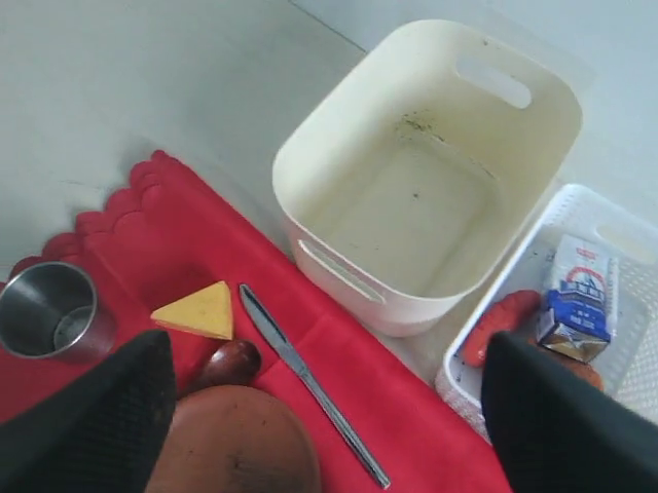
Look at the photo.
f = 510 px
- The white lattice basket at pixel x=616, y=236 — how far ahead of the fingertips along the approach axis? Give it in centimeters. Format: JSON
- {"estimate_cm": 31.6}
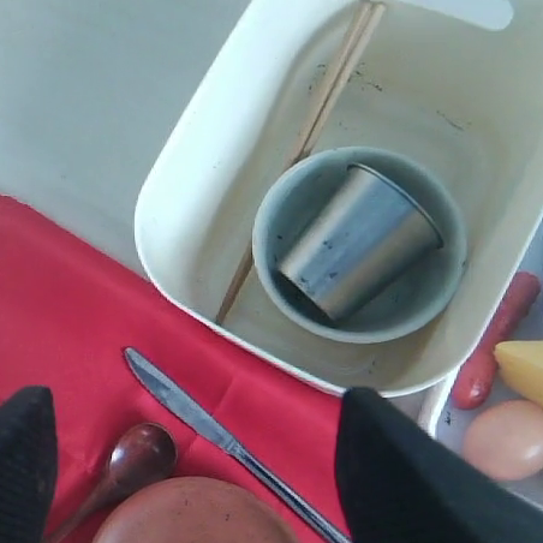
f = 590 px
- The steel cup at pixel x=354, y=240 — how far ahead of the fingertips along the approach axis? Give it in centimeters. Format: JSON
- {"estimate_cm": 22.9}
